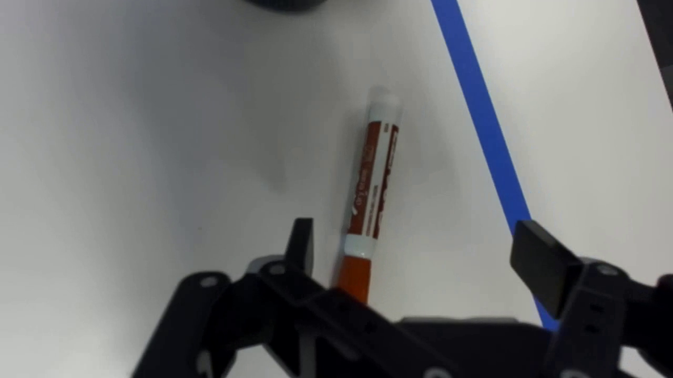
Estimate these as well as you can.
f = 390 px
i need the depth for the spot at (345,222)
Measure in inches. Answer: Around 8.4 inches
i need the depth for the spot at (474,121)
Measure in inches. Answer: Around 10.4 inches
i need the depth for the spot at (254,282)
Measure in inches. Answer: Around 4.5 inches
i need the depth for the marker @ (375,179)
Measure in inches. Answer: Around 8.2 inches
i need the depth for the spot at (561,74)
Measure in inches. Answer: Around 12.2 inches
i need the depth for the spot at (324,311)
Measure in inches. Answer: Around 3.5 inches
